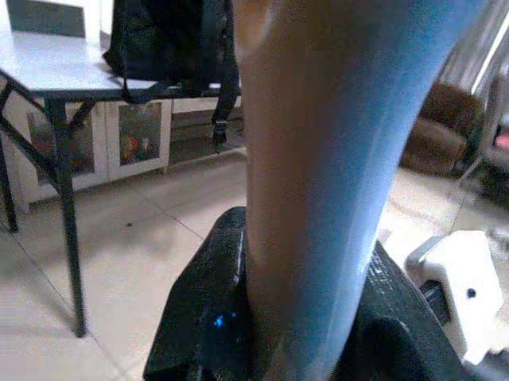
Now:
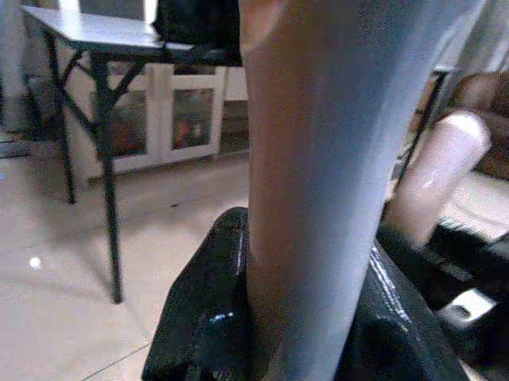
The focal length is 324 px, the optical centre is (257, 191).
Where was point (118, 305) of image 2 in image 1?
[82, 339]
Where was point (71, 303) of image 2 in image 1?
[30, 344]
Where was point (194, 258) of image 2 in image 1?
on the gripper
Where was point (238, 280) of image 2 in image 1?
on the gripper
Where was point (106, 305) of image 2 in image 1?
[71, 340]
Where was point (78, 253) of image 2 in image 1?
[31, 288]
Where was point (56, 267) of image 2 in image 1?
[7, 307]
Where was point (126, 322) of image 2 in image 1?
[94, 355]
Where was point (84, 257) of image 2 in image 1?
[39, 291]
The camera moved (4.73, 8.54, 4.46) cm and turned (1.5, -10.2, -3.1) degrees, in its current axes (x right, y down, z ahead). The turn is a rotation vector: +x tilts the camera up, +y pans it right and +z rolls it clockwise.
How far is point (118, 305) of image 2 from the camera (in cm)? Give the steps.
In image 1: (82, 339)
Lens distortion: small
With the camera's turn undone = (82, 339) rotated by (-1.5, 10.2, 3.1) degrees = (142, 330)
Shift in y = 330 − 305 = 25 px
Pixels from centre = 330 − 191 = 139 px
Depth = (focal length × move down − pixels from centre × move ahead) / shift = (324 × 8.54 − 139 × 4.46) / 25 = (2766.96 − 619.94) / 25 = 2147.02 / 25 = 85.9 cm
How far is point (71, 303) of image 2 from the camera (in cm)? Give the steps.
In image 1: (30, 344)
Lens distortion: small
With the camera's turn undone = (30, 344) rotated by (-1.5, 10.2, 3.1) degrees = (98, 329)
Shift in x = 98 − 71 = 27 px
Pixels from centre = 98 − 257 = -159 px
Depth = (focal length × move right − pixels from centre × move ahead) / shift = (324 × 4.73 − (-159) × 4.46) / 27 = (1532.52 − (-709.14)) / 27 = 2241.66 / 27 = 83.0 cm
